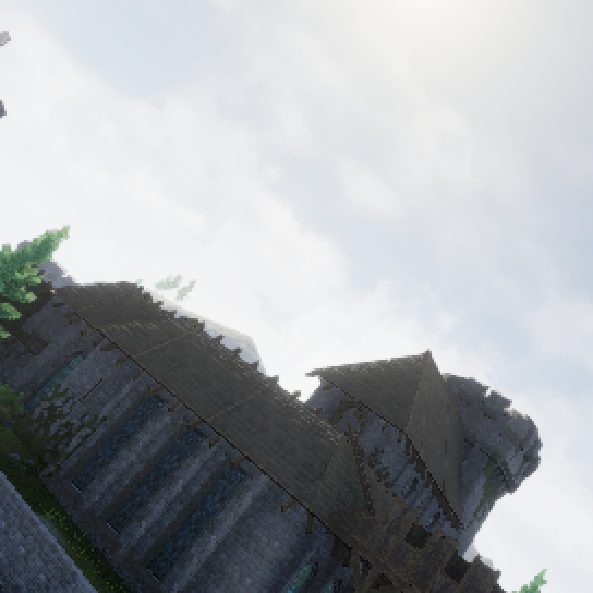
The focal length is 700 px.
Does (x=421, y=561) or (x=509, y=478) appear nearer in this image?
(x=421, y=561)

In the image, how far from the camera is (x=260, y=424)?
3318 cm

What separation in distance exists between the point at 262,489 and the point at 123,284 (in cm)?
2116

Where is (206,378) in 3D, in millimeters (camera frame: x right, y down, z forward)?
(-3844, 3512, 35787)

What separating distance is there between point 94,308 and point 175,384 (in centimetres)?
1218

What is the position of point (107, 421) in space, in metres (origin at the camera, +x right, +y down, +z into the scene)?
(-8.08, 5.26, 35.87)

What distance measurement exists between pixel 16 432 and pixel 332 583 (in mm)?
16386

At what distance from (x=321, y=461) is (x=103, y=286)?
21.9m

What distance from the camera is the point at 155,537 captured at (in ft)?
104

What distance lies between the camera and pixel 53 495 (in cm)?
3452

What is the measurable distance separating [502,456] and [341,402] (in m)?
17.0

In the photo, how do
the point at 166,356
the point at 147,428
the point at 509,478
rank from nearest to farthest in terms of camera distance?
1. the point at 147,428
2. the point at 166,356
3. the point at 509,478

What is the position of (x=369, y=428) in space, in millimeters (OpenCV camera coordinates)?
(4398, 6954, 40413)

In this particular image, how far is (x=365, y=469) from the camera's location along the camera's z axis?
116 feet

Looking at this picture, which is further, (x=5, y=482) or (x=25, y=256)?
(x=25, y=256)

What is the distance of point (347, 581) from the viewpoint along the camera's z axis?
3544 centimetres

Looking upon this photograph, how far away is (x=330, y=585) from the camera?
113 feet

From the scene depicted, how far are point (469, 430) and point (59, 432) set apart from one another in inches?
1145

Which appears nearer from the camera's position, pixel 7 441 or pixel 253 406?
pixel 253 406

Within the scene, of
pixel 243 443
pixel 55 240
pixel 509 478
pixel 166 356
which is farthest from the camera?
pixel 509 478

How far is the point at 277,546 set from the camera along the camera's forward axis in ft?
97.7

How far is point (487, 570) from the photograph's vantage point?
2765cm

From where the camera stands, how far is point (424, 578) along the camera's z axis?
28502 mm
